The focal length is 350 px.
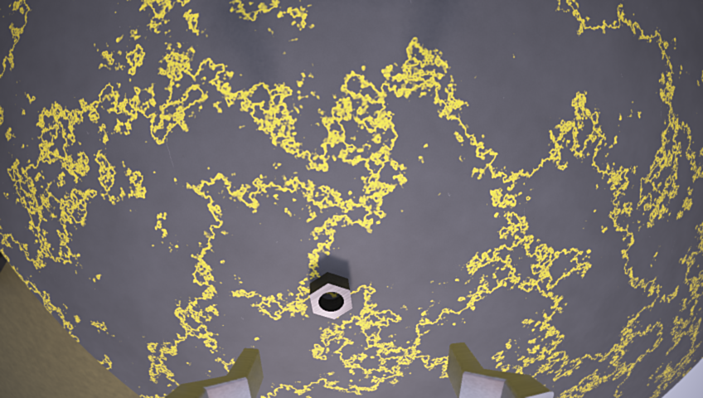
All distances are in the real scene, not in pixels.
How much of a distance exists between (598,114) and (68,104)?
45.2 centimetres

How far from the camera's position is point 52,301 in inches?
10.56

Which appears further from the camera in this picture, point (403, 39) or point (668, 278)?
point (668, 278)

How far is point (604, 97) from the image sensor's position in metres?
0.24

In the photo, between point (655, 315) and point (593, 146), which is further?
point (655, 315)

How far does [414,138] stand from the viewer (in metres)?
0.24

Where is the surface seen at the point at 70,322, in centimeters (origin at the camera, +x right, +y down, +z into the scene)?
(-31.1, 13.7, 27.9)

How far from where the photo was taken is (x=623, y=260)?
0.32m

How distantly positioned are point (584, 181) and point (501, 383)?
0.23m

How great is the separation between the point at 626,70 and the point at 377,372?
0.39 m

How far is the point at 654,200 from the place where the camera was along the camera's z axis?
291 mm

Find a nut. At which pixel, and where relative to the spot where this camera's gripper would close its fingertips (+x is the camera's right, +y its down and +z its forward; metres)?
[330,304], offset (-0.019, 0.007, 0.124)

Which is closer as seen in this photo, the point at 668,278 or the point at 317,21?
the point at 317,21

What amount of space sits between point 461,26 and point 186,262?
282 mm

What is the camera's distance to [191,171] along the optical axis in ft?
0.78

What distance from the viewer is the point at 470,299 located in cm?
30.4

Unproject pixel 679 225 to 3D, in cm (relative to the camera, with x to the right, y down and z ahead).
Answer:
(43.4, 3.5, 31.2)

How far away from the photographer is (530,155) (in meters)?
0.26
